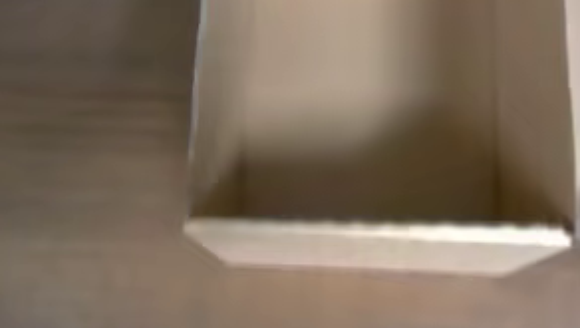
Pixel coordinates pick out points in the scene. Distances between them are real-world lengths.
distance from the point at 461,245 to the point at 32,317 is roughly 222 millimetres
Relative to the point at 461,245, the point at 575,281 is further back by 74 millimetres.
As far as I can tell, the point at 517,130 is 294 millimetres from the camera.
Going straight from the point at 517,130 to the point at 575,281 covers 78 millimetres.
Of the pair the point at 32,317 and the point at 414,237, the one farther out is the point at 32,317.
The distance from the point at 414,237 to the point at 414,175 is 108 millimetres.
